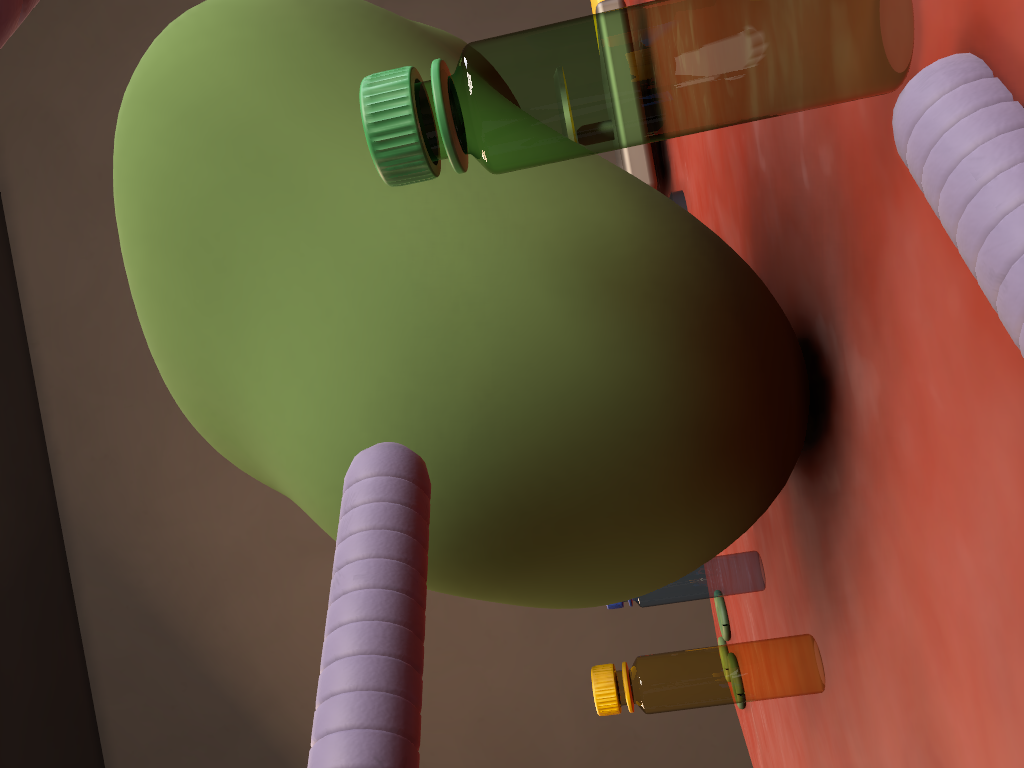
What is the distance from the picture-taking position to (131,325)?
2.648 m

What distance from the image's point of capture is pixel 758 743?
30.63 inches

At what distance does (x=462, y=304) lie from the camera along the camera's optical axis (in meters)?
0.200

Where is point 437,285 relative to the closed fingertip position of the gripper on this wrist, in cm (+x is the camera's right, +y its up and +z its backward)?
(-1.2, -0.9, -6.3)

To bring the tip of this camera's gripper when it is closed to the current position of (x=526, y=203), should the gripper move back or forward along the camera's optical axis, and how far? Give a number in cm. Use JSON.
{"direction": "forward", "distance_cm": 6.3}

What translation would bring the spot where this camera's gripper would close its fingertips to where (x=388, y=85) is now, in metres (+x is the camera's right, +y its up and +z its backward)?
(-0.016, 0.018, -0.010)

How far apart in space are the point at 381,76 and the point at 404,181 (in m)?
0.017

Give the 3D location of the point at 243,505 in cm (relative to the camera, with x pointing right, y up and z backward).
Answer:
(-78.1, -35.3, -262.1)

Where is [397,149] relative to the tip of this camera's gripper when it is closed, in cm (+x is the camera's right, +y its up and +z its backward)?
(-1.5, 0.8, -1.1)

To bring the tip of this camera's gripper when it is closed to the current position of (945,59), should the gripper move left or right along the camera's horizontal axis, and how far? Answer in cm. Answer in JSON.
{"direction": "right", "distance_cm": 6.2}

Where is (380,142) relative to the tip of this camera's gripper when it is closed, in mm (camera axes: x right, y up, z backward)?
(-17, 9, -11)

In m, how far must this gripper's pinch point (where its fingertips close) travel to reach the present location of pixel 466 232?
0.062

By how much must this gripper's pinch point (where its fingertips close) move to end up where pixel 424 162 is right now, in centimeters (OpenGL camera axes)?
(-1.0, 0.6, -1.3)

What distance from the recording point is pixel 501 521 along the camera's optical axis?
0.737 feet

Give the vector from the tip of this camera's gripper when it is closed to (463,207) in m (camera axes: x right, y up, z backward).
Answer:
(-0.006, 0.008, -0.063)

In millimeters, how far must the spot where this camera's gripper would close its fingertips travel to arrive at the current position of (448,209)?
65

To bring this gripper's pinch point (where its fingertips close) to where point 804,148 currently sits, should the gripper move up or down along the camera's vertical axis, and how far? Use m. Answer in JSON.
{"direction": "up", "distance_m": 0.027}

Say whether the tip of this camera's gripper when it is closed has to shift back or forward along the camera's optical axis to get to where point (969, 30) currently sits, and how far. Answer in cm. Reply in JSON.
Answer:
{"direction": "back", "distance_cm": 1.8}
